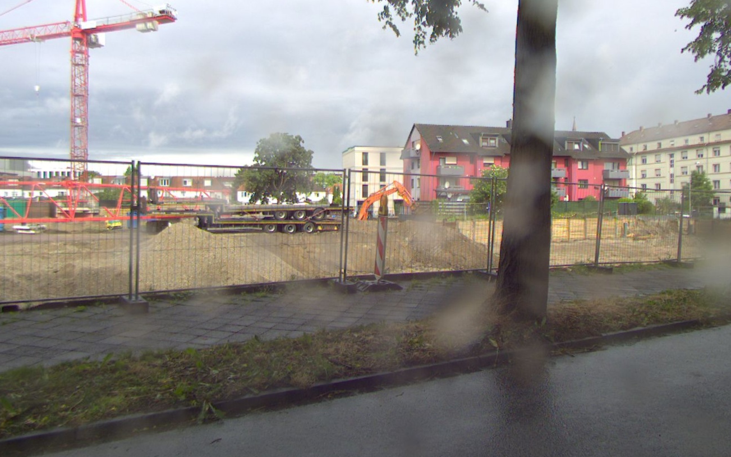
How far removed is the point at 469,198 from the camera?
6389 cm

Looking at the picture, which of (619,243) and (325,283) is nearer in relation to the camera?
(325,283)

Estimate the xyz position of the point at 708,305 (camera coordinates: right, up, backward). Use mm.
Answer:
(5167, -1102, -8625)

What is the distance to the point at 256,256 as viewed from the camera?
22.8m

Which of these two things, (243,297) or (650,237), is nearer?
(243,297)

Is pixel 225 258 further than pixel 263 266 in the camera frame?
No

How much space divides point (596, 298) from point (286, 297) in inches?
190

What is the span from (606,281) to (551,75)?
5438 millimetres

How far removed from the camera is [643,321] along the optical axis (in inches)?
299

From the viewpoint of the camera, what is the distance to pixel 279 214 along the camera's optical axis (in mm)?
36023

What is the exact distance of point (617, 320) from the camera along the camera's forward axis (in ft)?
24.4

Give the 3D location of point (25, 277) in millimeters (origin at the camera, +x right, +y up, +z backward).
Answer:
(-11638, -1612, -18495)

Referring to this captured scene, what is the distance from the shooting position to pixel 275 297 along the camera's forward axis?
839 cm

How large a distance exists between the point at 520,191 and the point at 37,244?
949 inches

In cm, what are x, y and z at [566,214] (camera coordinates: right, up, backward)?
(2377, 163, -6642)

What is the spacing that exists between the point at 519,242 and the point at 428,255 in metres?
31.1

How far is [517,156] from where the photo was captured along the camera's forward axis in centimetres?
686

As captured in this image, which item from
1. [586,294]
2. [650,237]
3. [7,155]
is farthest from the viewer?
[650,237]

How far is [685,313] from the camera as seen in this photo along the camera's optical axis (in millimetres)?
8022

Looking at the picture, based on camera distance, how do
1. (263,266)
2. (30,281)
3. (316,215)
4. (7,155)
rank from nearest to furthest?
(7,155), (30,281), (263,266), (316,215)

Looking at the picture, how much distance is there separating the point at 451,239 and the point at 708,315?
31.7 metres

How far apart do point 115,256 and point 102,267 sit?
3.26 ft

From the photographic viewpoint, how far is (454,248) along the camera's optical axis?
39516 mm
